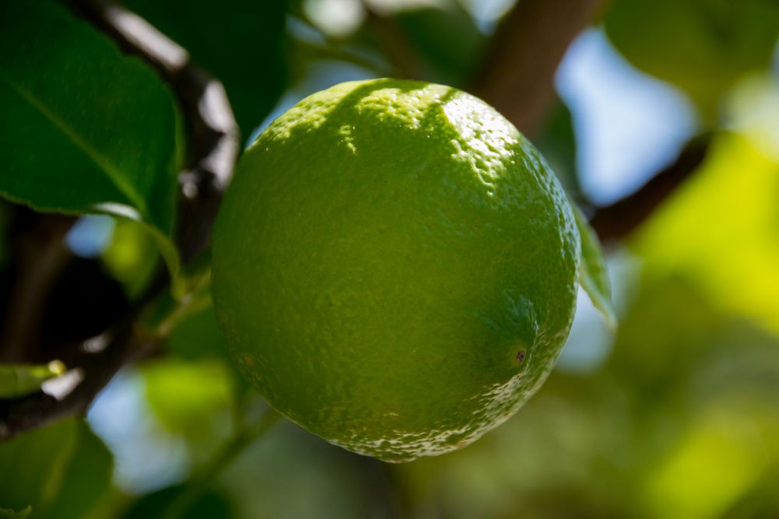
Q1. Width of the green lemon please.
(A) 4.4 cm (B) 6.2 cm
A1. B

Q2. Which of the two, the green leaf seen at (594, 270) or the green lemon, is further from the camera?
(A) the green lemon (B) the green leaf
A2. B

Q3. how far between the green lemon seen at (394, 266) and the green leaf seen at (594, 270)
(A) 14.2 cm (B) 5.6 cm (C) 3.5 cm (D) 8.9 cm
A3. B

